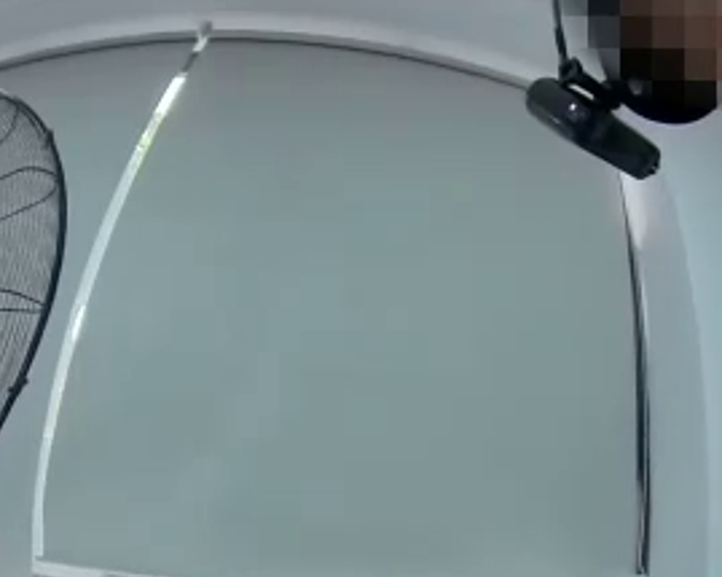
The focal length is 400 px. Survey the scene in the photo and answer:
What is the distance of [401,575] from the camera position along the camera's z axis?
0.840 metres

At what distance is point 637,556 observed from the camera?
2.885 feet

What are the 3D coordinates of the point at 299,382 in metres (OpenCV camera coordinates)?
(-0.168, 0.242, 1.064)

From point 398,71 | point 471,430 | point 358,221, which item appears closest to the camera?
point 471,430

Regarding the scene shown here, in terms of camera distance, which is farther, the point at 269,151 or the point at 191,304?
the point at 269,151

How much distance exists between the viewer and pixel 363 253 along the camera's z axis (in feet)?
4.132

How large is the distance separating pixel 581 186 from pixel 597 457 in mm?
1054

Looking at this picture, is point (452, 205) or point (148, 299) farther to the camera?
point (452, 205)

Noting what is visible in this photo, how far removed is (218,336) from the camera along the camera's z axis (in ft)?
3.644

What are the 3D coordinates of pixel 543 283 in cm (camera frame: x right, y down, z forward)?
(59.2, -4.2, 127.8)

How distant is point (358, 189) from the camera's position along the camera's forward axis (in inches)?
53.96

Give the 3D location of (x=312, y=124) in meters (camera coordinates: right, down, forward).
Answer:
(-0.174, -0.578, 1.492)

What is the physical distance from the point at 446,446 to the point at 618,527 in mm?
636

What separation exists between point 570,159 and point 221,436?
5.297 ft

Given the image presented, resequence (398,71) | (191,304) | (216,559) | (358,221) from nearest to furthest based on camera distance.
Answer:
(216,559) < (191,304) < (358,221) < (398,71)

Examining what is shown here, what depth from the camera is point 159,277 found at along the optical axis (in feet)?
3.895

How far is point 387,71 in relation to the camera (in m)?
1.675

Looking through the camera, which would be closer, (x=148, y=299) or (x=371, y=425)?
(x=371, y=425)

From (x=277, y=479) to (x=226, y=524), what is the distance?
0.576ft

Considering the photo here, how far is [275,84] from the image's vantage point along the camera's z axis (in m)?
1.585

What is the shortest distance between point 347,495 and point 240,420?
342 millimetres

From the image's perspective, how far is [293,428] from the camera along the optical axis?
100.6cm

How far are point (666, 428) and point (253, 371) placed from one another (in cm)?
126.6
